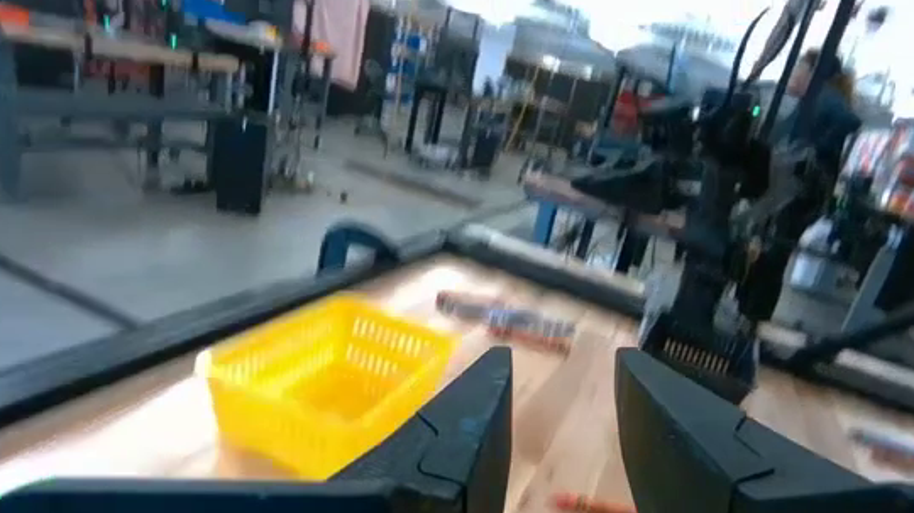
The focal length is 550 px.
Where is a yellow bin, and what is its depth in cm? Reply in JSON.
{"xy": [322, 378], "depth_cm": 43.1}
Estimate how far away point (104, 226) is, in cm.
276.4
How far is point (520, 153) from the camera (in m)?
5.37
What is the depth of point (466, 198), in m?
5.04
